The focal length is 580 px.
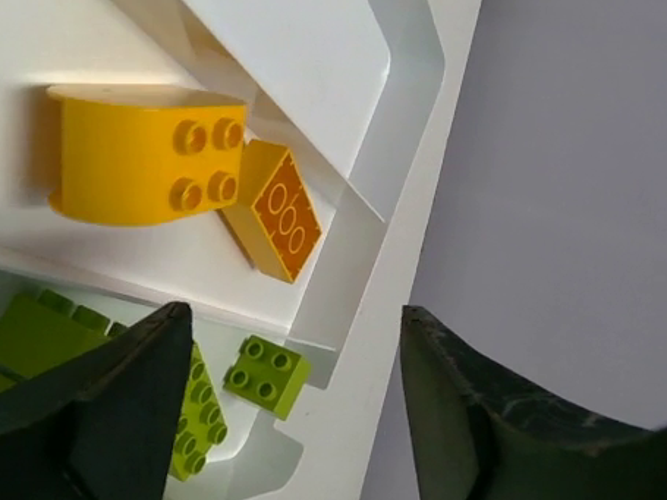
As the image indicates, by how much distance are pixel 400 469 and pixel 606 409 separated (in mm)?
236

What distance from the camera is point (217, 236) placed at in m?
0.25

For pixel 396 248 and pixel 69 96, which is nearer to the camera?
pixel 69 96

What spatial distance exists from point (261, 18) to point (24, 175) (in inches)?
4.67

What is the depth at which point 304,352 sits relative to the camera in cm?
33.1

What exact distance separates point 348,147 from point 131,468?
0.26 metres

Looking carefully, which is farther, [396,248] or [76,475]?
[396,248]

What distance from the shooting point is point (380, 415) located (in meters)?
0.66

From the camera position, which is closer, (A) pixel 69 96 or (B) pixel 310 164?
(A) pixel 69 96

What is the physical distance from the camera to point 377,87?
35.2 cm

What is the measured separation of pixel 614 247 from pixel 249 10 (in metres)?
0.45

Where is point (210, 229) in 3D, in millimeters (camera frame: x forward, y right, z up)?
(242, -52, 9)

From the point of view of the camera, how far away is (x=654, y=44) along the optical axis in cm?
50.4

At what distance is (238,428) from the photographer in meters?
0.32

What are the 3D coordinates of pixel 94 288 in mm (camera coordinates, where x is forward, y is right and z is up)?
(185, -78, -12)

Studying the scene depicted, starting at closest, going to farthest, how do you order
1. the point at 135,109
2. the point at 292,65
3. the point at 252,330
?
1. the point at 135,109
2. the point at 292,65
3. the point at 252,330

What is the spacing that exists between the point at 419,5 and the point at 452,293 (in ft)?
1.23

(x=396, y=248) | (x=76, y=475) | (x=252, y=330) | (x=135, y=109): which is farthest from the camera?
(x=396, y=248)

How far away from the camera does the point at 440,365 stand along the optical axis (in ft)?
0.33

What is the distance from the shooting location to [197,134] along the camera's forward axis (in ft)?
0.52

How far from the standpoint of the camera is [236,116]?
0.566ft

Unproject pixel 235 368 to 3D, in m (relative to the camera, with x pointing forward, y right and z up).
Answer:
(0.294, -0.050, -0.061)

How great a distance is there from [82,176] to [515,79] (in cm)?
49.7
